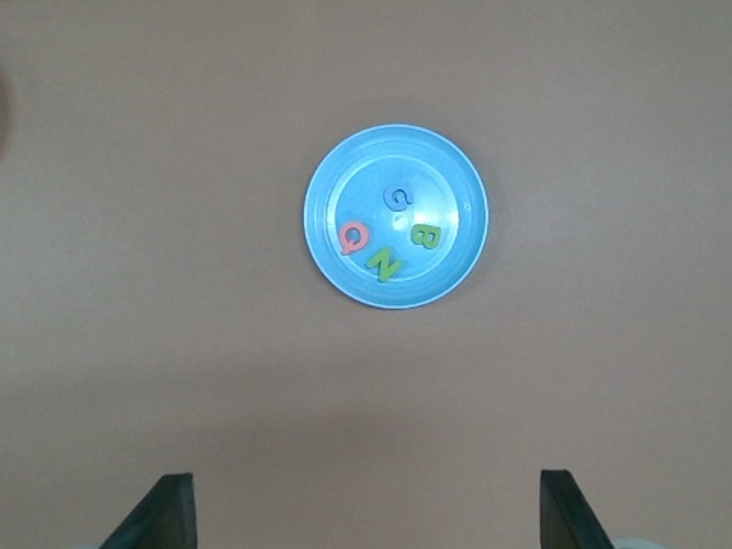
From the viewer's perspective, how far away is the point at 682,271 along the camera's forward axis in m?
0.62

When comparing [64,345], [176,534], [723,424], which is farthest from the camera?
[64,345]

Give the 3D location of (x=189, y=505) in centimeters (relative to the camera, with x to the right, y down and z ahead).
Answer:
(-4.5, 5.9, 15.2)

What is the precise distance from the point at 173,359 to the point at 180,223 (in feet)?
0.51

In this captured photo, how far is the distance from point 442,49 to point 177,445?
0.54 m

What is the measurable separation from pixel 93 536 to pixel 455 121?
0.62m

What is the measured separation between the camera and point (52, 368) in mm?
690

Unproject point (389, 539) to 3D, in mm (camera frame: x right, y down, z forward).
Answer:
(27, 294, 651)

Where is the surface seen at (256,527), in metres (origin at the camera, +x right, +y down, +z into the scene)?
(-0.122, 0.283, 0.666)

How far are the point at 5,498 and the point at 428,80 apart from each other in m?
0.68

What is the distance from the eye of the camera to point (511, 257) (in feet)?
2.10

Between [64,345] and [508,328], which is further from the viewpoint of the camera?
[64,345]

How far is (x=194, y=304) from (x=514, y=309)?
0.36m

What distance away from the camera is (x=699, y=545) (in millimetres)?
617

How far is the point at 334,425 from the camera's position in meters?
0.66

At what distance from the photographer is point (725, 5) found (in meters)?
0.62

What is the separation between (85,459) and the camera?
27.00 inches

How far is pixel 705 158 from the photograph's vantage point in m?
0.62

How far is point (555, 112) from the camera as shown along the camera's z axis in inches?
24.97

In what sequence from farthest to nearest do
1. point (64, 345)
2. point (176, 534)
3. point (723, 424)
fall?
point (64, 345), point (723, 424), point (176, 534)

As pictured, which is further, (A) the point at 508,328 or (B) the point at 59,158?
(B) the point at 59,158

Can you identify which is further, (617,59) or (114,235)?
(114,235)

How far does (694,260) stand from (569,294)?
14.3 cm
